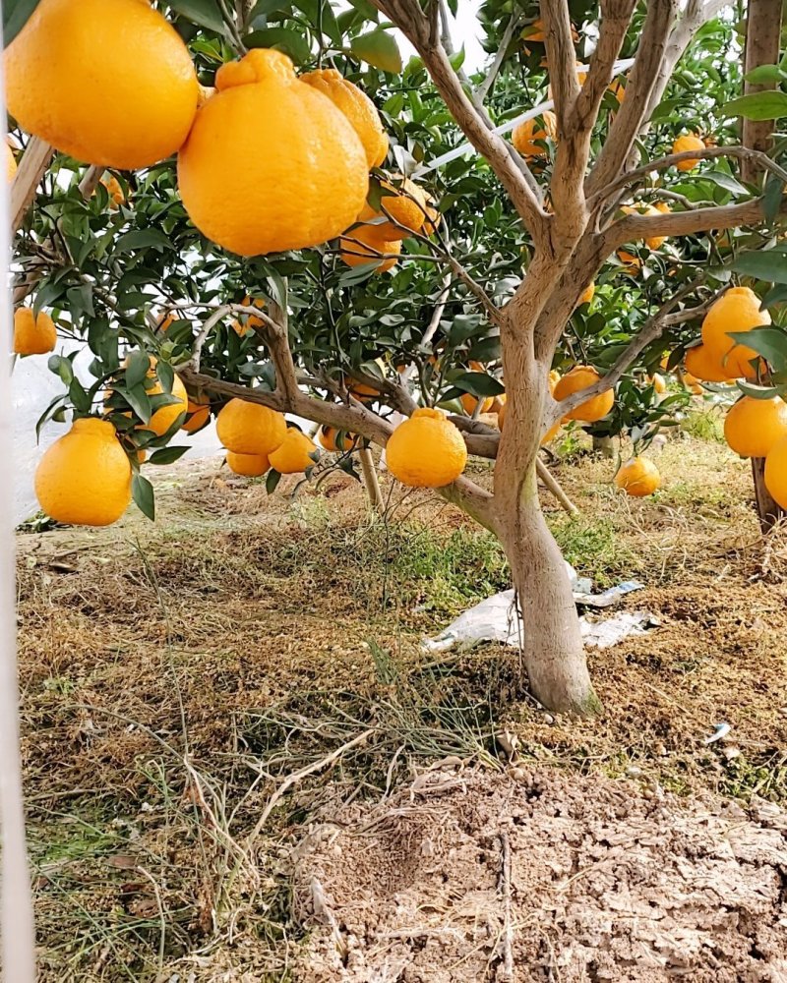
(1) How far back from the lens is the tree trunk at pixel (546, 610)? No need to be exact. Tell me briefly.
Solution: Around 1.4 metres.
(2) Determine whether the tree trunk at pixel (546, 610) is narrower than 0.12 metres. True or false?
Solution: true
(3) What's the length of the vector from the white plastic scrap at pixel (512, 628) to the tree trunk at pixel (546, 610)? No need to be exact. Tell me briefly.
Solution: Straight line: 0.2 metres.
